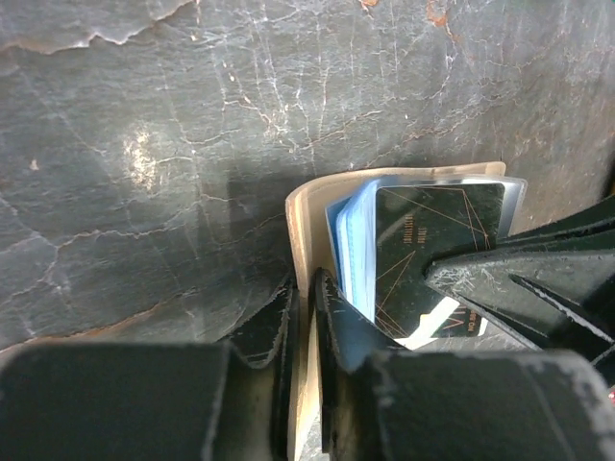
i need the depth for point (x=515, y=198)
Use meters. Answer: About 0.164 m.
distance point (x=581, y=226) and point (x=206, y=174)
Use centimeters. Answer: Roughly 15.9 cm.
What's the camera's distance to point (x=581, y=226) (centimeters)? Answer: Around 16.4 cm.
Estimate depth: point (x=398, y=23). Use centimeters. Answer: Looks like 15.2 cm.
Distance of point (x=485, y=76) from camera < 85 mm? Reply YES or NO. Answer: NO.
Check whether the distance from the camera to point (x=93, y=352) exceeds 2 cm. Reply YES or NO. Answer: YES.
